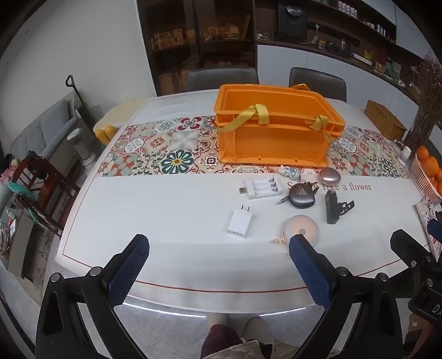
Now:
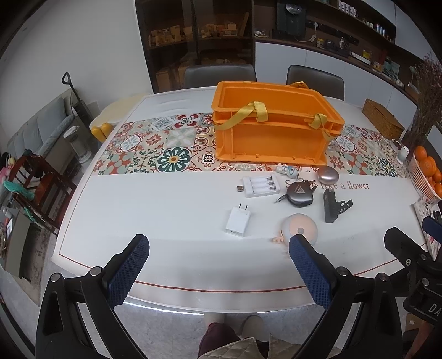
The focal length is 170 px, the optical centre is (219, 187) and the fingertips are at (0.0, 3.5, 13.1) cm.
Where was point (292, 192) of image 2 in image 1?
[294, 194]
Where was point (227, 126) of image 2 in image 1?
[230, 128]
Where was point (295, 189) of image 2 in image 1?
[297, 191]
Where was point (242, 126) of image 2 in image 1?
[244, 128]
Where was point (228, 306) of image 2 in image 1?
[230, 306]
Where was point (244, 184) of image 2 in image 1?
[246, 186]
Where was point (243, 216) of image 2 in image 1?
[245, 217]
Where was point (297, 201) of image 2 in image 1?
[298, 202]
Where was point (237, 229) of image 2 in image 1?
[239, 230]
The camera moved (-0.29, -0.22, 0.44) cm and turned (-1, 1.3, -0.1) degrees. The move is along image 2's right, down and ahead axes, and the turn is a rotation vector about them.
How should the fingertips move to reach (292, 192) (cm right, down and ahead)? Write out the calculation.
Match in image 1: (294, 194)
Lens distortion: small
Without the rotation = (294, 194) rotated by (1, -1.3, 0.1) degrees = (289, 191)
Parallax in x = 289 - 292 = -3 px, too small to triangulate
Estimated depth ≈ 32.2 cm
Right of the camera ≈ 14.8 cm
Down from the camera ≈ 0.9 cm
Offset = (right, down, depth) - fingertips = (14.8, 0.9, 32.2) - (0.0, 3.5, 13.1) = (14.8, -2.6, 19.1) cm
Between the fingers? no
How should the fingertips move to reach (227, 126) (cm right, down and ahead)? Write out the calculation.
Match in image 1: (230, 128)
Lens distortion: small
Without the rotation = (230, 128) rotated by (1, -1.3, 0.1) degrees = (226, 125)
Parallax in x = 226 - 227 = -1 px, too small to triangulate
Estimated depth ≈ 32.2 cm
Right of the camera ≈ 1.7 cm
Down from the camera ≈ -12.3 cm
Offset = (right, down, depth) - fingertips = (1.7, -12.3, 32.2) - (0.0, 3.5, 13.1) = (1.7, -15.8, 19.1) cm
Between the fingers? no
